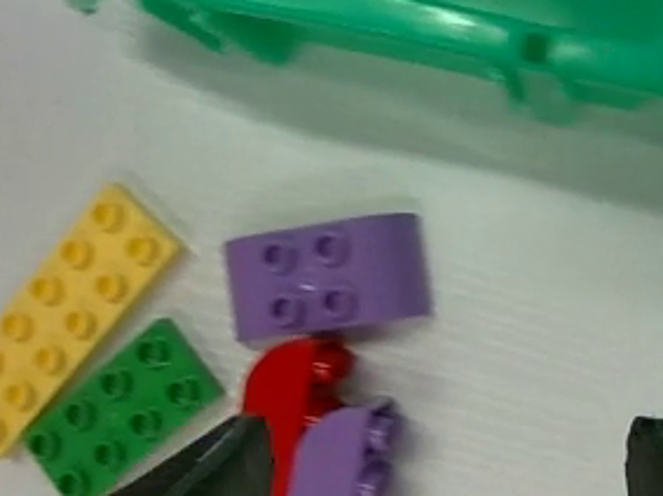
The photo places point [589, 335] at a depth of 27 centimeters.
The segment joining point [422, 455] and point [650, 181] has a length of 11 centimeters.
The camera's distance to point [422, 455] comes out to 28 centimeters.
Seen from the camera, point [443, 345] lies at a depth of 28 centimeters.
In this image, the depth of point [366, 422] is roughly 26 centimeters.
By my estimate, point [413, 62] is 29 centimeters from the camera.
The estimated depth of point [525, 150] from the camera is 28 centimeters.
